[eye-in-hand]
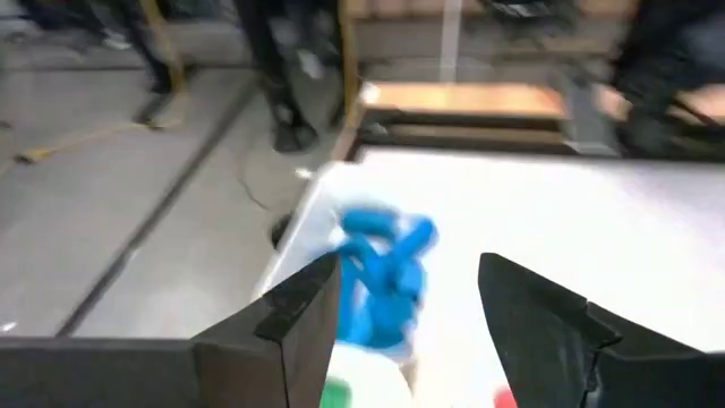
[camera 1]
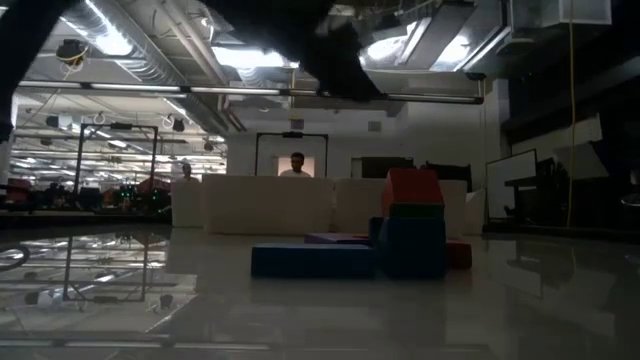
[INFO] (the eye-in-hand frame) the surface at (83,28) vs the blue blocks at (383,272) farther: The surface at (83,28).
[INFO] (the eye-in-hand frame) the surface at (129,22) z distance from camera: 91 inches.
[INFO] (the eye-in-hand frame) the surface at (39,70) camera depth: 128 inches.
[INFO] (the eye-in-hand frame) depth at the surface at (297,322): 3 inches.
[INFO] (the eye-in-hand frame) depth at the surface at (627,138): 18 inches.
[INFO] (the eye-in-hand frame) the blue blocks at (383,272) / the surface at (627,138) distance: 14 inches.
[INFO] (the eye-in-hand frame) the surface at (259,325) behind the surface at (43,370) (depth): 1 inch.
